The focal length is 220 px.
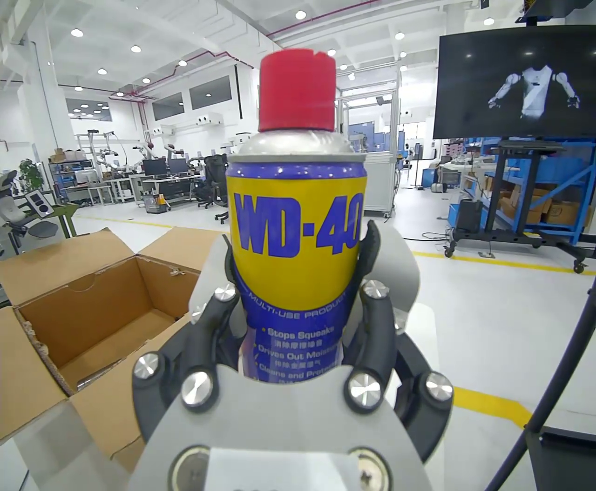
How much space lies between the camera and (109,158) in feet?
19.003

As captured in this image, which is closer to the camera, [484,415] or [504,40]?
[484,415]

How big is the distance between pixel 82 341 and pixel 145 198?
517.4 cm

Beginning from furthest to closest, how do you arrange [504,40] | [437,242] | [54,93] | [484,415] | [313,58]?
[54,93] → [437,242] → [504,40] → [484,415] → [313,58]

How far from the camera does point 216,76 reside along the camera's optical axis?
5.965 meters

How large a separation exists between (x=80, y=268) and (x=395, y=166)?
3.431 metres

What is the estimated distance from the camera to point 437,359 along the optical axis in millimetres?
377

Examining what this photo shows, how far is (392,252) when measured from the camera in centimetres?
8.7

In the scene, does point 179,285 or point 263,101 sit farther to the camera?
point 179,285

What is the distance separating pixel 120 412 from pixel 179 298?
31.6 centimetres

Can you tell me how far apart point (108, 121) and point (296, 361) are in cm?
878.8

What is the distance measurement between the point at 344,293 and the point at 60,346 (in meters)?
0.588

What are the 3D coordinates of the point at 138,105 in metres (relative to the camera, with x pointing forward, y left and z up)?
(6.759, 4.647, 4.286)

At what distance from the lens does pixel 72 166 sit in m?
5.089

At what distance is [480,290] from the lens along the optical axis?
1508mm

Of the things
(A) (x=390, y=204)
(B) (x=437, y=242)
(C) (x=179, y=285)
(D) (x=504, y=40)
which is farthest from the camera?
(A) (x=390, y=204)

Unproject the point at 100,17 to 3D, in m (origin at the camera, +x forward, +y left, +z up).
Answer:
(3.620, 3.412, 4.160)

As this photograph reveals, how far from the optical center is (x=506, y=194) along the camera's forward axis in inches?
93.80

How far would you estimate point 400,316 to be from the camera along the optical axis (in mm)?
82

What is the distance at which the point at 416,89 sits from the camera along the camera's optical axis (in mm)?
5109

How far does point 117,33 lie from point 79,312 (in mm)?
6441

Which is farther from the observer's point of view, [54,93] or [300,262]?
[54,93]

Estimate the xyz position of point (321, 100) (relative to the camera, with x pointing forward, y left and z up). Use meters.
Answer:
(0.082, -0.013, 0.053)
